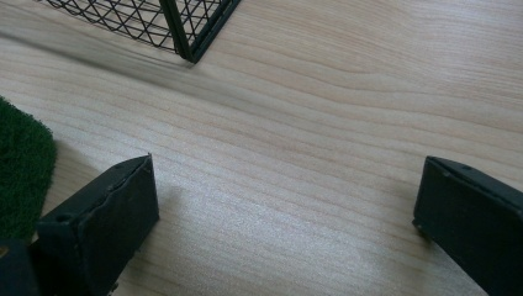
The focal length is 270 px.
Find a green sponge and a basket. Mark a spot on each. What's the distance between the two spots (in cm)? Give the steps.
Green sponge: at (27, 148), depth ~ 9.2 cm
Basket: at (177, 25), depth ~ 10.7 cm
Gap across the image ~ 6.8 cm
Depth gap = 10.7 - 9.2 = 1.5 cm
Total distance = sqrt(gap across the image**2 + depth gap**2) = sqrt(6.8**2 + 1.5**2) = 7.0 cm
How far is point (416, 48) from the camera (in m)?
0.13
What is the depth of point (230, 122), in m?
0.11
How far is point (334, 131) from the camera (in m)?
0.11
